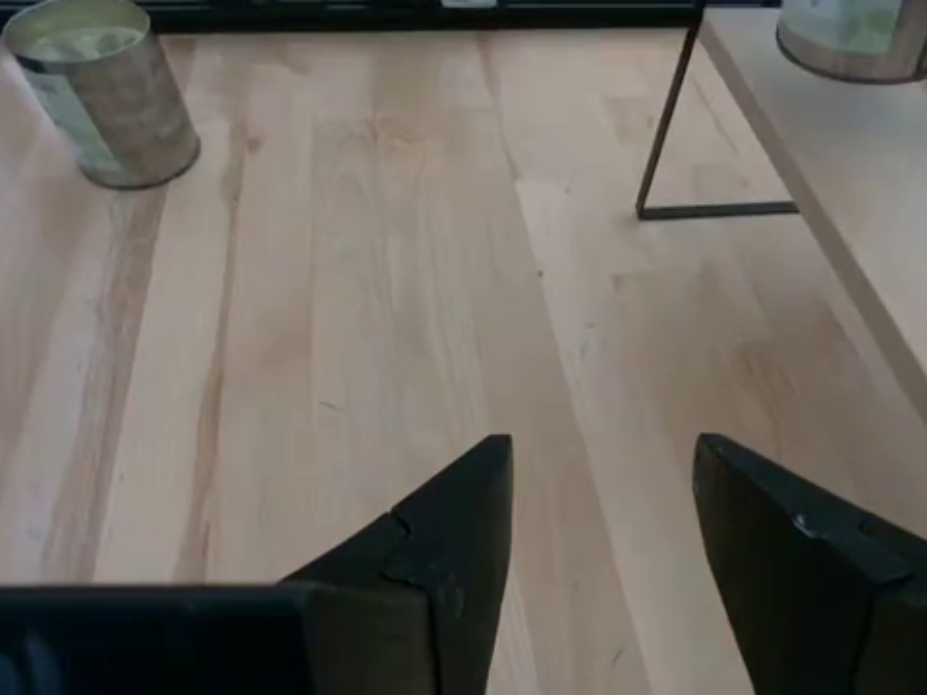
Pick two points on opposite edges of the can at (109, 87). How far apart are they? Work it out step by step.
True size ~ 7.5 cm
Edges: (50, 117), (164, 60)
Apparent size = sqrt((164 - 50)**2 + (117 - 60)**2) = 127 px
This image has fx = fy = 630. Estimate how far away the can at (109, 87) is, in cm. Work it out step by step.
Distance = focal length * true size / apparent size = 630 * 7.5 / 127 = 37.2 cm
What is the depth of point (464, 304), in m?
0.39
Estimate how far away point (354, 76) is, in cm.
51.9
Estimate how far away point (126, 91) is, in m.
0.37
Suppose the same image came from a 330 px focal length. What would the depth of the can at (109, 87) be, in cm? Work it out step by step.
Distance = focal length * true size / apparent size = 330 * 7.5 / 127 = 19.5 cm
